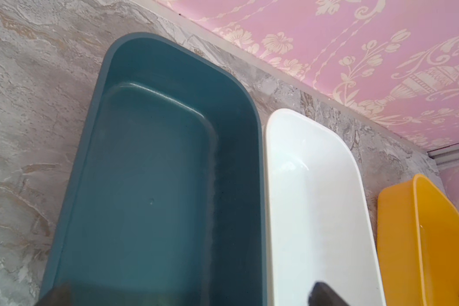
<question>If this photo were printed as a transparency, would the white tub located at (320, 240) appear on the right or left when viewed face-up?
Options: right | left</question>
<answer>right</answer>
<question>Moving sideways at a steady speed, the teal container located at (160, 246) would exit the picture slowest by heading which way, right or left?
Options: right | left</question>
<answer>right</answer>
